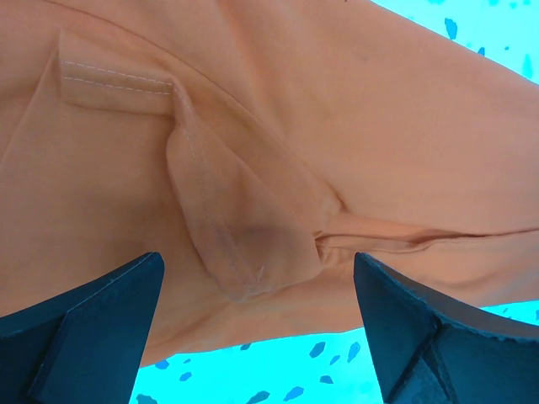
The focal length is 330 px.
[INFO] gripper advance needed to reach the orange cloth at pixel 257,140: 6.5 centimeters
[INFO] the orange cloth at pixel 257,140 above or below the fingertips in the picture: above
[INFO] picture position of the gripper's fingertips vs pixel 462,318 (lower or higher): higher
